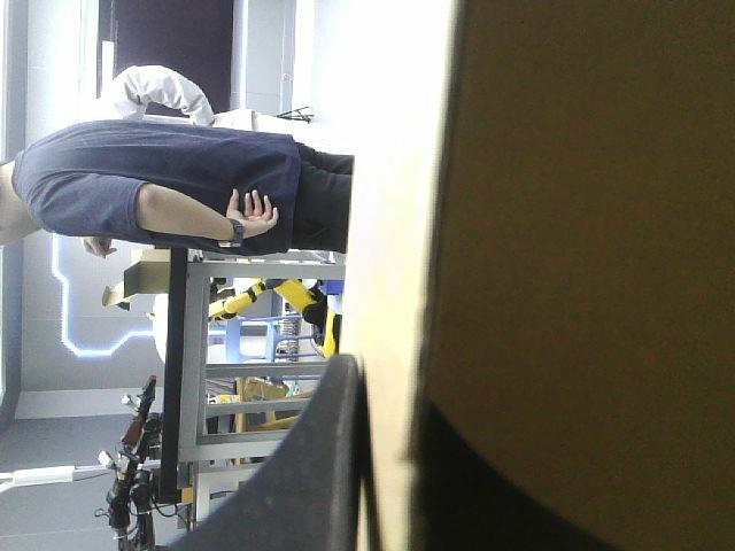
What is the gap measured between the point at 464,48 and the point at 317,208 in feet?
4.545

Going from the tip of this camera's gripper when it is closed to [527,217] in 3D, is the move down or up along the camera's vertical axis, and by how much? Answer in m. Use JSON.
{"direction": "up", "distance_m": 0.036}

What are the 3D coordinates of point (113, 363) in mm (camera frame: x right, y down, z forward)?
(-2400, 1117, 5503)

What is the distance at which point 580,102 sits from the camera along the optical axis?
82 mm

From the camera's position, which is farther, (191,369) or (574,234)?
(191,369)

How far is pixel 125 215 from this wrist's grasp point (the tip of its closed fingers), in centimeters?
126.2

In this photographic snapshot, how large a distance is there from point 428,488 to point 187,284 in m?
1.733

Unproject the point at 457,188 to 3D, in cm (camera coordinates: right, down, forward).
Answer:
(1.4, -0.9, 8.6)

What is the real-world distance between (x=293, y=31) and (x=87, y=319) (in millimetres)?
3257

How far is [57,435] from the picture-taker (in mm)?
4957

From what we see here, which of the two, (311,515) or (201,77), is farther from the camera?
(201,77)

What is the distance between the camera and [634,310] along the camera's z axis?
87 millimetres

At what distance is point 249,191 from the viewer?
1.410 meters

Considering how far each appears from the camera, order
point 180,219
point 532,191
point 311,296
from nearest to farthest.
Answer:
point 532,191 → point 180,219 → point 311,296

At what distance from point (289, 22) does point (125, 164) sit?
12.361 ft

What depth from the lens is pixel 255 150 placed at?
1.425 metres

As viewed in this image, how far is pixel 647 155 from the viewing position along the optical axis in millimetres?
83

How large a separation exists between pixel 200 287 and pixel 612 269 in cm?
174.1

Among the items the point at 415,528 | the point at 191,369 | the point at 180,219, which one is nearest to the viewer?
the point at 415,528

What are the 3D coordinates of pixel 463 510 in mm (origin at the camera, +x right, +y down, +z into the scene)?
(11, 30, 65)

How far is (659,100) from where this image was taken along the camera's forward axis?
81mm

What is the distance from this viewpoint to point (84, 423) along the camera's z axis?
518.1 cm

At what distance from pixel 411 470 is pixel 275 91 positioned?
194.38 inches

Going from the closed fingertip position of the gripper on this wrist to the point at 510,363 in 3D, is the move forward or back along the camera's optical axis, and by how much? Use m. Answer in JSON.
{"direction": "back", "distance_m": 0.031}

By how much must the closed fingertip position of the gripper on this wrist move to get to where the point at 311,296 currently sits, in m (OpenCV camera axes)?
(-0.309, 0.267, 3.294)

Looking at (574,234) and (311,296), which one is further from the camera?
(311,296)

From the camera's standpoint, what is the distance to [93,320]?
5.404m
